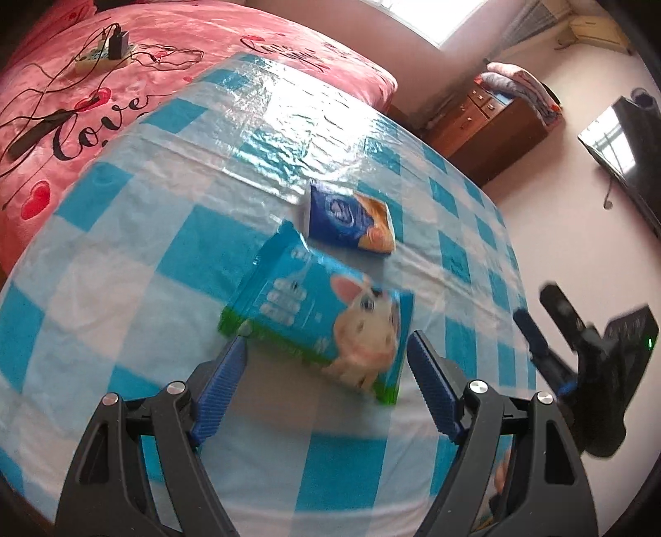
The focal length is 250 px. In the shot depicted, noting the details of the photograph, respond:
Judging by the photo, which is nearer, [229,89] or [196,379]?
[196,379]

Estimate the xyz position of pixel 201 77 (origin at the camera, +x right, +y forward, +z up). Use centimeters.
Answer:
(-15.5, 21.7, 23.8)

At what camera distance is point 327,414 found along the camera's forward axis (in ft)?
0.430

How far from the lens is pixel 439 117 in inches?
73.06

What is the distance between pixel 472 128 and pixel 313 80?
1.342m

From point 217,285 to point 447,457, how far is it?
22.2 centimetres

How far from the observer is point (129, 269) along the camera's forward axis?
0.111 meters

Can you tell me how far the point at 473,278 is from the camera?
0.906 feet

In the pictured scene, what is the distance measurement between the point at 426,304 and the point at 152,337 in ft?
0.683

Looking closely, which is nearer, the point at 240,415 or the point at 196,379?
the point at 196,379

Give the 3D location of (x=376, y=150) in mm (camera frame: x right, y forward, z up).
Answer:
(63, 293, 151)

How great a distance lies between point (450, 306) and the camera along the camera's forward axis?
228 millimetres

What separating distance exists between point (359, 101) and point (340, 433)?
0.448 metres

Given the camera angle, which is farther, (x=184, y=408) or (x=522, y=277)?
(x=522, y=277)

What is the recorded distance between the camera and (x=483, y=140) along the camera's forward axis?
1.113 m

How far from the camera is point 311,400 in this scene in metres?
0.131

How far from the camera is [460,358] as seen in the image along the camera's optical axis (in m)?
0.205

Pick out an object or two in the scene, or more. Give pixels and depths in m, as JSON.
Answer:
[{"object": "dark-blue snack packet", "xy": [351, 219], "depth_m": 0.187}, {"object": "cartoon animal", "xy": [363, 332], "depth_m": 0.133}, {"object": "blue-checked desk", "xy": [124, 269], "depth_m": 0.110}]
